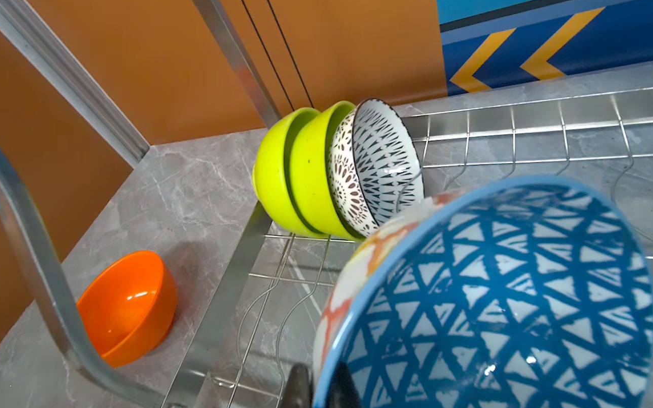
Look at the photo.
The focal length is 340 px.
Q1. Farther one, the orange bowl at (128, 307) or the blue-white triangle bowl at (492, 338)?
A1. the orange bowl

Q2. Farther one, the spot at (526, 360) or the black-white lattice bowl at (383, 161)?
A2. the black-white lattice bowl at (383, 161)

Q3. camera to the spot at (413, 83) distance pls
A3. 47.8 cm

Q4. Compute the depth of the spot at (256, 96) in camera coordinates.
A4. 35.0 cm

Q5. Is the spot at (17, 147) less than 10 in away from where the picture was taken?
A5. no

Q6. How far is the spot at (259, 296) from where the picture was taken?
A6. 35.8 cm

